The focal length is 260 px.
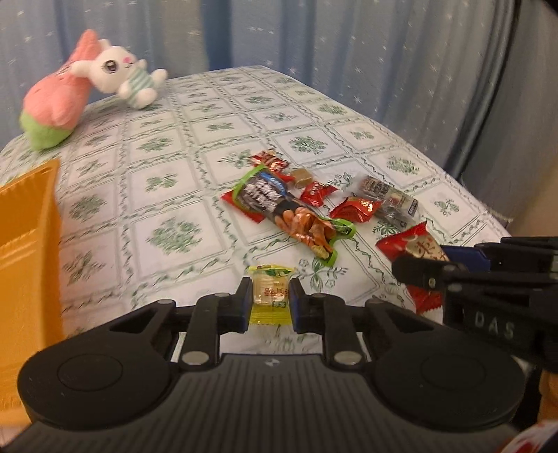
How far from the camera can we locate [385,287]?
201mm

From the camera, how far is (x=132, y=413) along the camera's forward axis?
0.037m

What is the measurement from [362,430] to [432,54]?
3.890ft

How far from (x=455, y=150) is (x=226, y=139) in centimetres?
113.5

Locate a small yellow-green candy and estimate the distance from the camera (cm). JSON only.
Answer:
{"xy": [271, 291], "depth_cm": 13.6}

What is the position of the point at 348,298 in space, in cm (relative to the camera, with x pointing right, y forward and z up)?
(6.1, 19.5, -6.2)

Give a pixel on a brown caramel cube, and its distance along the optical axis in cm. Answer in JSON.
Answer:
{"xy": [302, 177], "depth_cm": 28.0}

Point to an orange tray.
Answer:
(30,244)

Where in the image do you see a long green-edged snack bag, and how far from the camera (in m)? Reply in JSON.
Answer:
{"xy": [289, 213], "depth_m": 0.217}

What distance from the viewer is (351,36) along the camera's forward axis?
653 millimetres

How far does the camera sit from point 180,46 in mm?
545

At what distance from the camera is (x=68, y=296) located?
17.8cm

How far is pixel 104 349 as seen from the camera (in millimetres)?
55

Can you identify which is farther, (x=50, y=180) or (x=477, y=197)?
(x=477, y=197)

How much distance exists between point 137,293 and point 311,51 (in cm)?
83.3

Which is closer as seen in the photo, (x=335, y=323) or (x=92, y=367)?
(x=92, y=367)

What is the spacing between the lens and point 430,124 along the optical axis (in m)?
0.960

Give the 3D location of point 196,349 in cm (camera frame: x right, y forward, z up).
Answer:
(-2.1, 6.4, -3.6)

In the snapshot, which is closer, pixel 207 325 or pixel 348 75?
pixel 207 325

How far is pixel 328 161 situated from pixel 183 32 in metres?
0.545

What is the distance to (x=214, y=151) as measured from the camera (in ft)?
1.066
